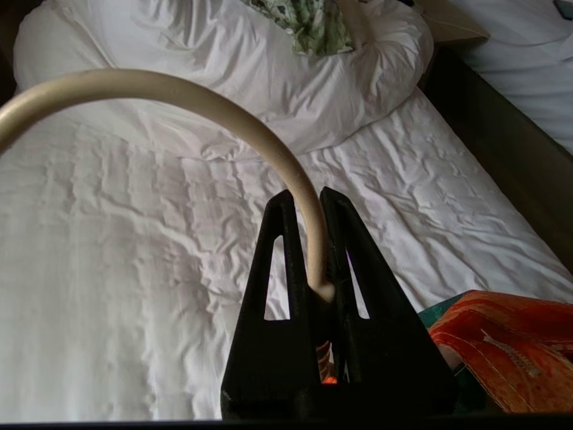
Query: How far is the spot at 445,260 from where the picture was taken?
Result: The spot at 445,260 sits about 771 millimeters away.
Query: Can you tell me whether the spot at 121,296 or the spot at 57,216 is closer to the camera?
Result: The spot at 121,296.
Query: Camera distance of the spot at 188,211?
Result: Roughly 853 millimeters from the viewpoint.
Query: the depth at the spot at 203,298?
Result: Maybe 723 millimeters.
Query: What's the 3D distance the spot at 188,211 to the spot at 129,210?
Result: Around 133 millimeters, point to point.
Query: At what distance from the camera does the spot at 129,210 appear?
Result: The depth is 849 millimeters.
Query: Under 2000 millimeters from the camera, the spot at 139,188?
Result: yes
